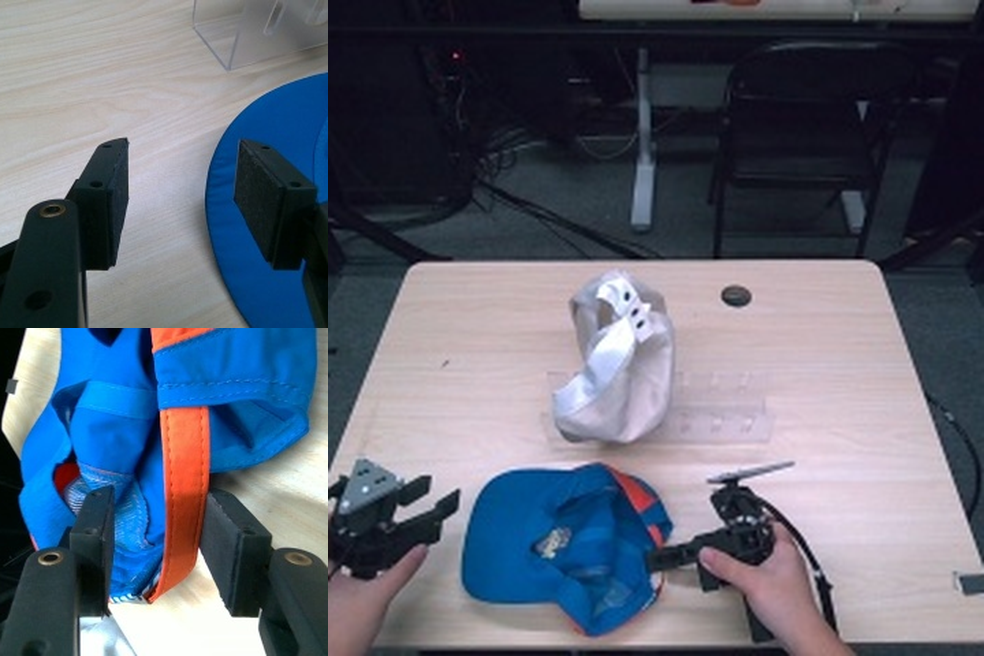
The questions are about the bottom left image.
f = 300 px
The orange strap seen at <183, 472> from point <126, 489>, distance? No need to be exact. 7cm
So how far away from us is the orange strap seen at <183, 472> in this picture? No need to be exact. The orange strap seen at <183, 472> sits about 9cm away.
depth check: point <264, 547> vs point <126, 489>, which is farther Point <126, 489>, it's more distant.
